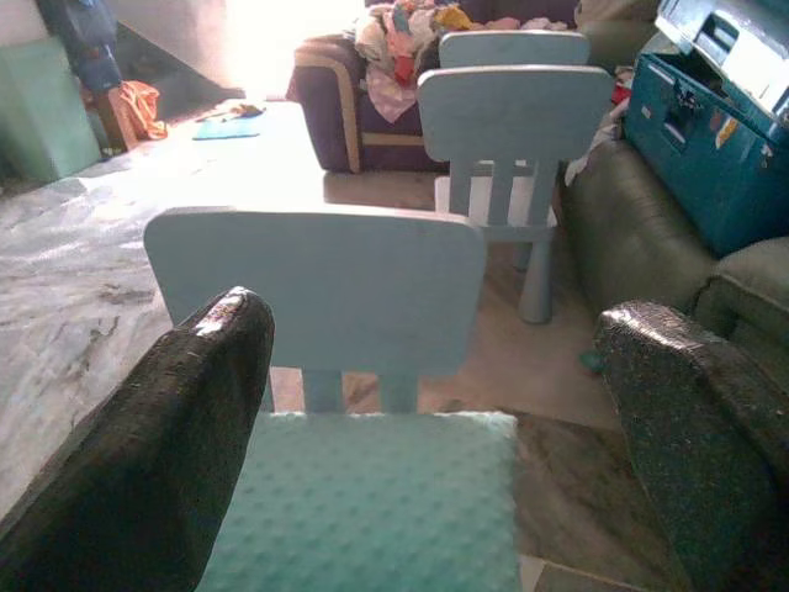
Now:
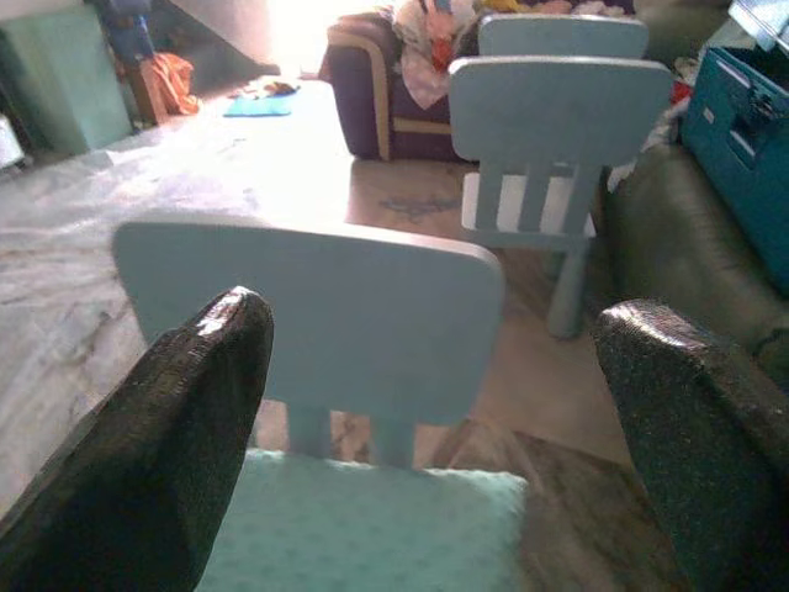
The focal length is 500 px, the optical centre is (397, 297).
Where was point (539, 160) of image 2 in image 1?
[502, 160]
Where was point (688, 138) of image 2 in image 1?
[630, 133]
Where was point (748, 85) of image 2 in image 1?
[674, 83]
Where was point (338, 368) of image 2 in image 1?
[348, 332]
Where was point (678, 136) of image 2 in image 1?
[622, 132]
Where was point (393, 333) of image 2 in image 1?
[396, 295]
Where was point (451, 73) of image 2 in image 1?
[420, 84]
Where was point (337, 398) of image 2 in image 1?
[348, 361]
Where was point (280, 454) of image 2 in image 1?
[296, 414]
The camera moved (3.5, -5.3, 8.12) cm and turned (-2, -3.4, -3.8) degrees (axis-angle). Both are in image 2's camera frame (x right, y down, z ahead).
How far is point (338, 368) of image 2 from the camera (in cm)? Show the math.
Same point in image 1: (348, 332)
Lens distortion: small
Corrected for the turn = (348, 332) rotated by (2, 3.4, 3.8) degrees = (376, 312)
Parallax in y = 312 - 368 = -56 px
Pixels from centre = 312 - 297 = 15 px
Depth = (focal length * move down - pixels from centre * move ahead) / parallax = (500 * (-5.3) - 15 * 8.12) / (-56) = (-2650 - 121.8) / (-56) = -2771.8 / (-56) = 49.5 cm
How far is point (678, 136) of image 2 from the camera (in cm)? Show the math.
Same point in image 1: (622, 132)
Lens distortion: small
Corrected for the turn = (622, 132) rotated by (2, 3.4, 3.8) degrees = (673, 124)
Parallax in y = 124 - 136 = -12 px
Pixels from centre = 124 - 297 = -173 px
Depth = (focal length * move down - pixels from centre * move ahead) / parallax = (500 * (-5.3) - (-173) * 8.12) / (-12) = (-2650 - (-1404.76)) / (-12) = -1245.24 / (-12) = 103.8 cm
